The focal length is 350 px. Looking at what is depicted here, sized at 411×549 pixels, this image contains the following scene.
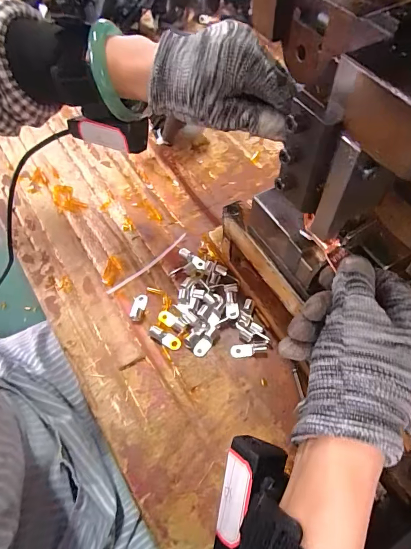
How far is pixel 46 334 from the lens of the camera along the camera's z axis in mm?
480

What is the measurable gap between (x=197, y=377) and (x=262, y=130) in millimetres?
216

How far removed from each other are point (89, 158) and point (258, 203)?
0.313m

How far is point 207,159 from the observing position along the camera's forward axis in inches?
19.47

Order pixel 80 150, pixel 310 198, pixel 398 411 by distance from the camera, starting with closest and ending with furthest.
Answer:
1. pixel 398 411
2. pixel 310 198
3. pixel 80 150

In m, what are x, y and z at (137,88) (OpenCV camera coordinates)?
(-0.050, -0.140, 0.276)

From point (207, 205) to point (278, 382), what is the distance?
9.15 inches

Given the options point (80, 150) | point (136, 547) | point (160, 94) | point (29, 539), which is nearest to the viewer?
point (160, 94)

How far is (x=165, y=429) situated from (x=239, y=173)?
12.92 inches

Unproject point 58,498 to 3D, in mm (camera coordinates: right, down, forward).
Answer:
(-145, 224, 350)

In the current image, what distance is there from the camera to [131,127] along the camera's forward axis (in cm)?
32.3

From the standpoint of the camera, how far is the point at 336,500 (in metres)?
0.149

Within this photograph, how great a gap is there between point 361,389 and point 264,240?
15.5 cm

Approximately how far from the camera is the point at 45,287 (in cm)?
38.2

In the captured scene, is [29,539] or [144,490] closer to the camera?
[144,490]

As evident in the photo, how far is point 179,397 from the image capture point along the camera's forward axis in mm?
316

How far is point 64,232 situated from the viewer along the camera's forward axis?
1.409 feet

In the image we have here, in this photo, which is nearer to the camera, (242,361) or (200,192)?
(242,361)

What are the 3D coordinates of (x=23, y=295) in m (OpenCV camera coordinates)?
(-0.584, 0.071, 1.168)

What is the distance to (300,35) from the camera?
0.223 metres

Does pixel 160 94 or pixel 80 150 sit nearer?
pixel 160 94

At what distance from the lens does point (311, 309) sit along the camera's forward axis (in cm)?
20.5

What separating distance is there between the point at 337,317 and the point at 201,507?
0.641 feet
